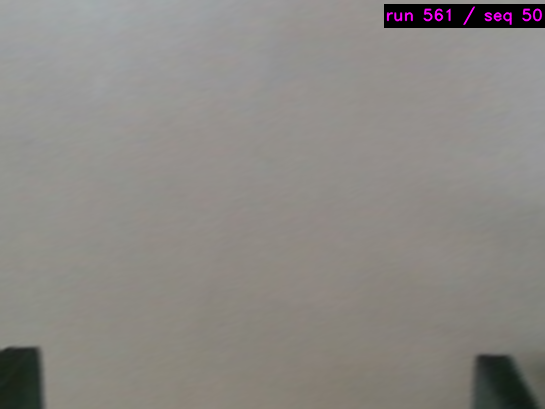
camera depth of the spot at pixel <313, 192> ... 0.655 m
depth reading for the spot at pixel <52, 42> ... 0.650 m
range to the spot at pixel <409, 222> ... 0.653 m
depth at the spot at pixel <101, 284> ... 0.685 m
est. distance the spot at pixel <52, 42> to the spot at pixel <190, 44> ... 0.124 m
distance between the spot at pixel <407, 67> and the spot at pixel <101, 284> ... 0.338 m
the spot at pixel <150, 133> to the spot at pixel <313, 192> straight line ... 0.154 m
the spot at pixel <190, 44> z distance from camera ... 0.641 m
